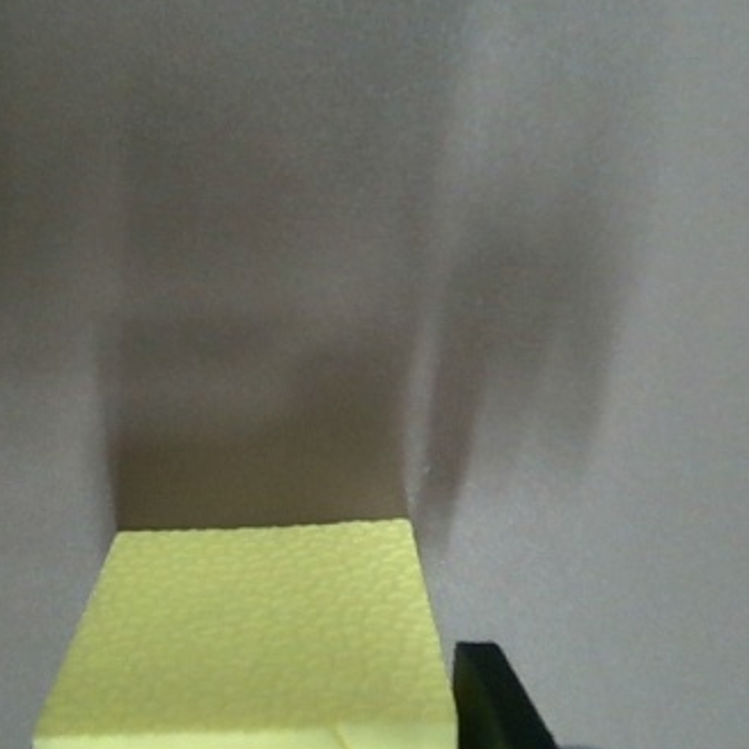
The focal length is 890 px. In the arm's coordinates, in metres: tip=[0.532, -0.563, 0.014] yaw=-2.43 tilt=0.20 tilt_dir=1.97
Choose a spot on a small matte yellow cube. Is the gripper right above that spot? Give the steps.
Small matte yellow cube: pixel (255, 711)
Where the gripper would land: (194, 686)
Gap right in the image ≈ 0.013 m
Gap up in the image ≈ 0.022 m, ignoring height (the point only appears below the landing spot because of the viewpoint)
Image right, in the arm's axes = (cos(yaw), sin(yaw)) = (cos(-2.43), sin(-2.43)) = (-0.757, -0.653)
Image up, in the arm's axes = (-sin(yaw), cos(yaw)) = (0.653, -0.757)
Move = gap right * image right + gap up * image up = 0.013 * (-0.757, -0.653) + 0.022 * (0.653, -0.757) = (0.005, -0.025) m
New position = tip + move = (0.532, -0.563) + (0.005, -0.025) = (0.537, -0.588) m
Length of the move = sqrt(0.005^2 + (-0.025)^2) = 0.025 m
Lined up (within 0.02 m)? 0.025 >= 0.02, so no
